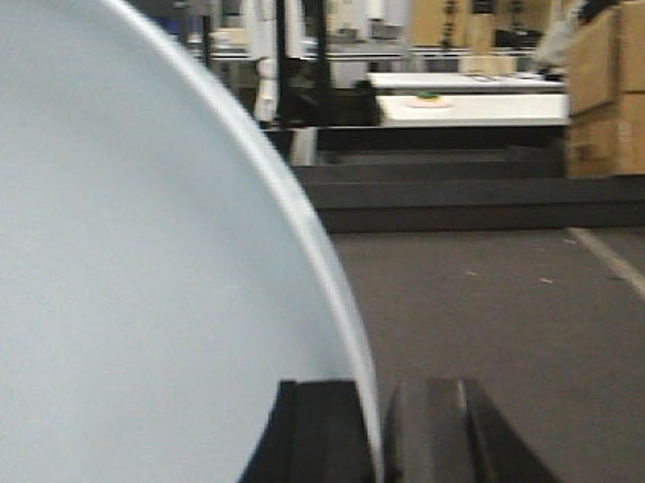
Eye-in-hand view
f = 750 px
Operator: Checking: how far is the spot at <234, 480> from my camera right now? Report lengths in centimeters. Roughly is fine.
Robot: Depth: 14 centimeters.
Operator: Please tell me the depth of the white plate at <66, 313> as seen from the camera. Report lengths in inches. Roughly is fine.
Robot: Roughly 6 inches.
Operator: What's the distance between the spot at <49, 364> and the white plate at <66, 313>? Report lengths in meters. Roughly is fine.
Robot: Approximately 0.01 meters.
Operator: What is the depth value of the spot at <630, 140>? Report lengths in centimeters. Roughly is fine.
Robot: Estimated at 110 centimeters.
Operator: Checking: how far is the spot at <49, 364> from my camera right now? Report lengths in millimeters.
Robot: Approximately 150 millimeters.
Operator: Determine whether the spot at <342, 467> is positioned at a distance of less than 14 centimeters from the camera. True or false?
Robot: True
